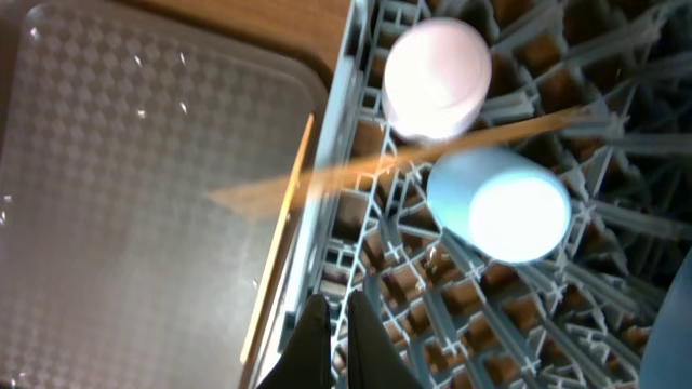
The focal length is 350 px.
> Where in the image do you see a pink cup, and how far from the camera (in centimeters)?
(435, 78), 19.1 cm
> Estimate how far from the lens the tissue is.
Not found.
> distance camera the spot at pixel (555, 110)
28.1 cm.
> Locate a light-blue cup and estimate the distance from the camera (centimeters).
(500, 205), 19.6 cm
